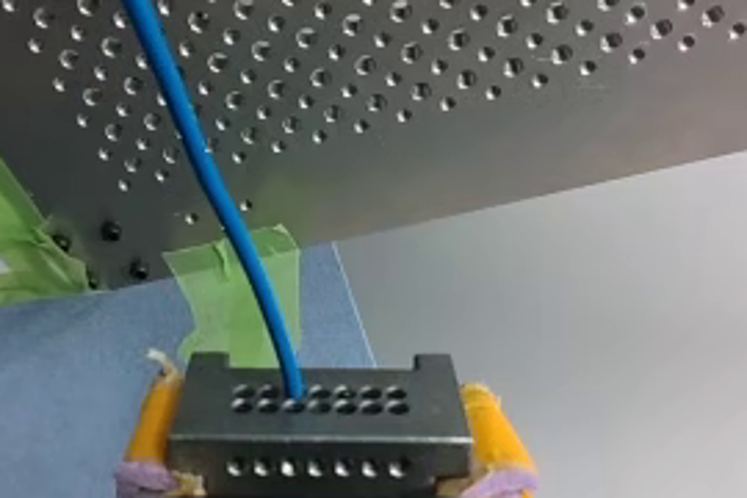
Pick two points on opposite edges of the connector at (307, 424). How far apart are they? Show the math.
Actual size ≈ 4.0 cm
Edge pixels: (175, 423), (469, 426)
Apparent size = √((469 − 175)² + (426 − 423)²) = 294 px
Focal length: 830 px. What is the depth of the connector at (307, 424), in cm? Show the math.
Depth = focal length × actual size / apparent size = 830 × 4.0 / 294 = 11.3 cm
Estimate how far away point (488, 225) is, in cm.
90.2
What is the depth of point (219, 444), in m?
0.110
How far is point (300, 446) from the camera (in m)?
0.110
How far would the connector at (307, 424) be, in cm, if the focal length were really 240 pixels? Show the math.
Depth = focal length × actual size / apparent size = 240 × 4.0 / 294 = 3.3 cm
